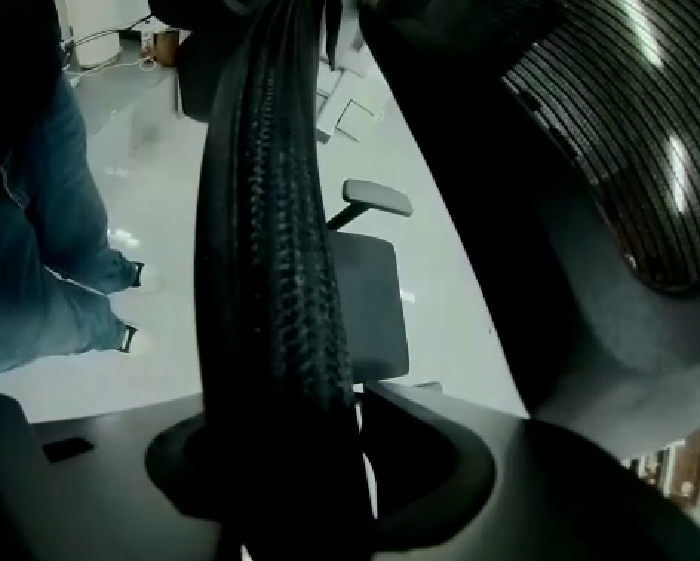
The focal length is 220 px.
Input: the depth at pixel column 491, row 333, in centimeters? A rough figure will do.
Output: 198 cm
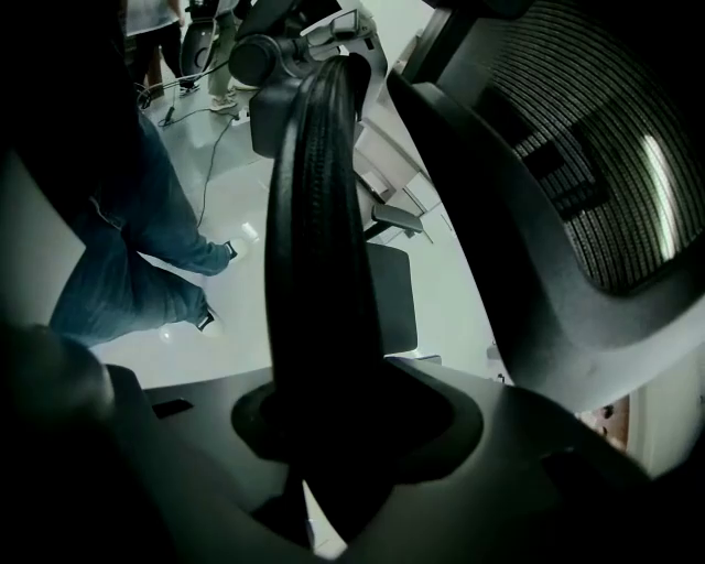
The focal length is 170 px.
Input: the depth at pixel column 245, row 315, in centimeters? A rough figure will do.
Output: 80 cm
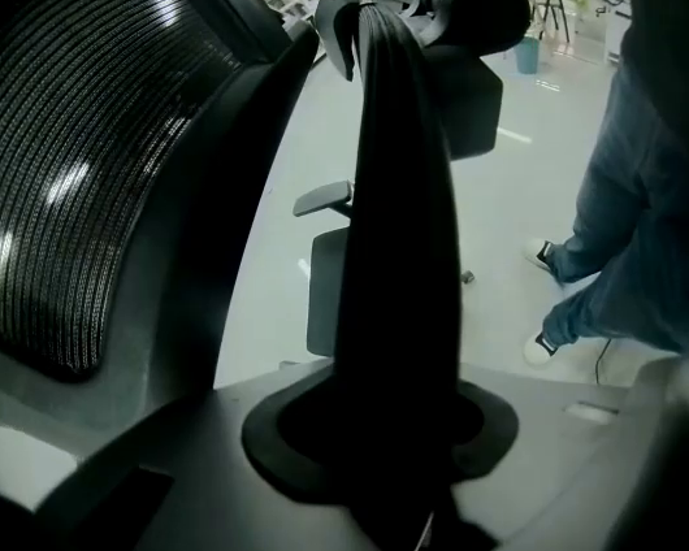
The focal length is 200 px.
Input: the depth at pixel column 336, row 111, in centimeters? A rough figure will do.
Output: 191 cm
